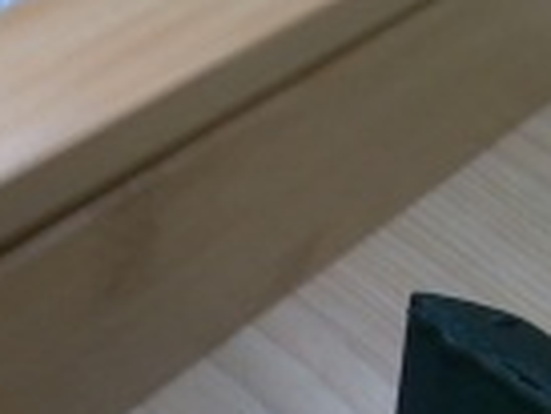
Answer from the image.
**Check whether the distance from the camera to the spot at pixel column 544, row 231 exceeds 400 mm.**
no

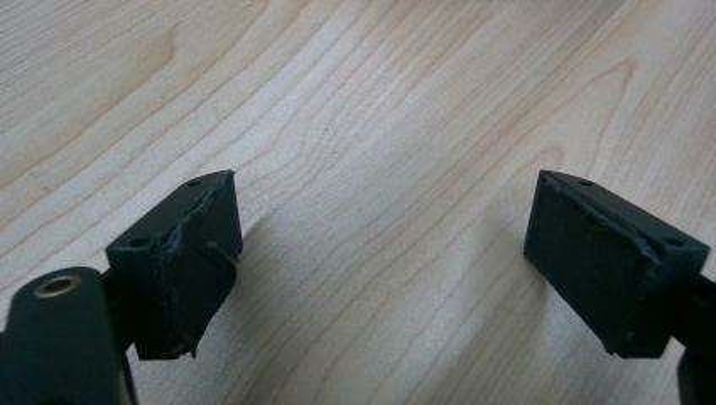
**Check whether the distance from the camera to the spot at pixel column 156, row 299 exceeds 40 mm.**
yes

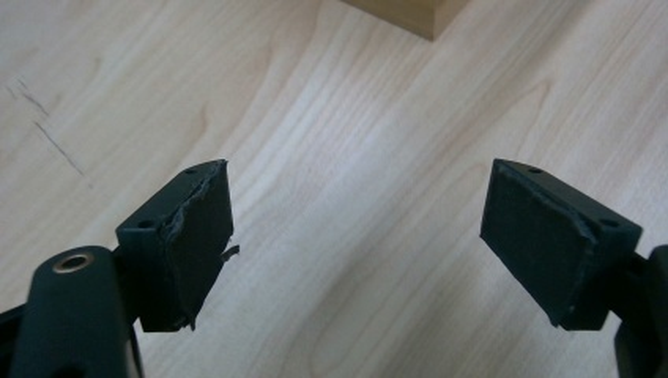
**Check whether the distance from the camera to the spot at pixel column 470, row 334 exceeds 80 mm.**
yes

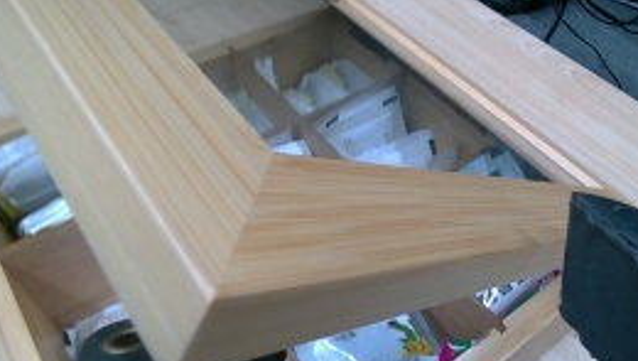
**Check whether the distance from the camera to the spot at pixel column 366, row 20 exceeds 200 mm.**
yes

